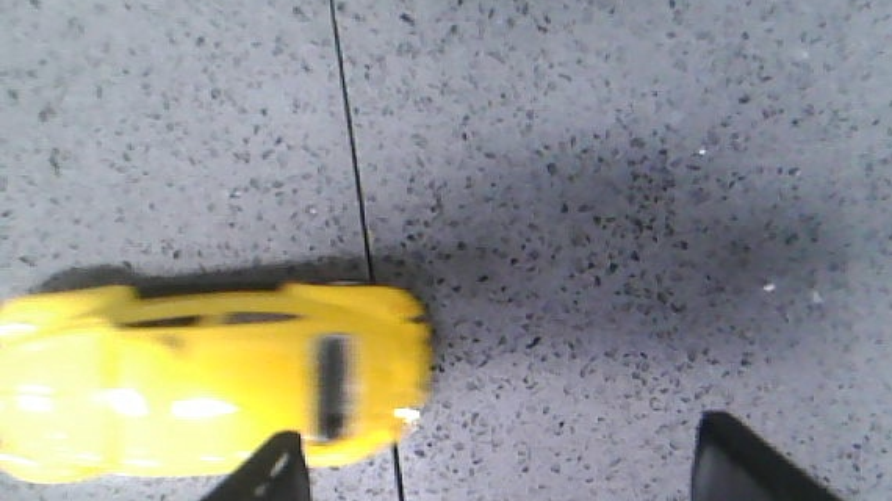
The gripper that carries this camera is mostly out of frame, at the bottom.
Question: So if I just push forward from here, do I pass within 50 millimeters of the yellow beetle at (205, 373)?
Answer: No

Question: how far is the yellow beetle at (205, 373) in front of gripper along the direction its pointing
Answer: About 6.9 centimeters

